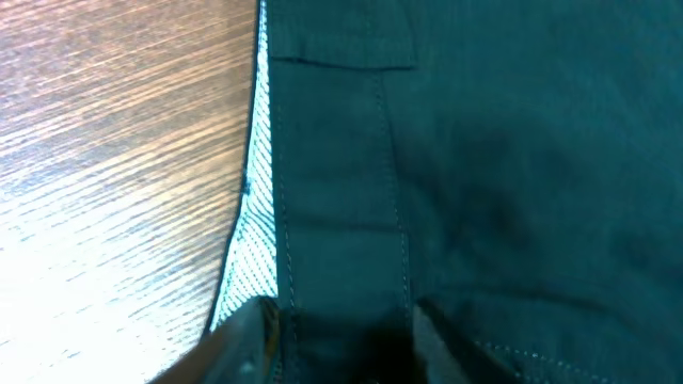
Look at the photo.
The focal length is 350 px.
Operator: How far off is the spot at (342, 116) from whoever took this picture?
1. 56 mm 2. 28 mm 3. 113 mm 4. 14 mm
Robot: 3
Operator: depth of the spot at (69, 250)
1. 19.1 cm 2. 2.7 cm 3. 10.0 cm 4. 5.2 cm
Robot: 3
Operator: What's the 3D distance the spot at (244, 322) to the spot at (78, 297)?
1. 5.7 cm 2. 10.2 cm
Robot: 1
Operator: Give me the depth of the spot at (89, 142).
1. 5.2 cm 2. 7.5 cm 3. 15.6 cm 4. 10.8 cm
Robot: 4
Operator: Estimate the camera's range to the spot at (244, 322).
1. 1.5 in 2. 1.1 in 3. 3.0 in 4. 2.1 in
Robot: 3
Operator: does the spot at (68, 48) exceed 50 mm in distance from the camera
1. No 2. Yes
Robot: 2
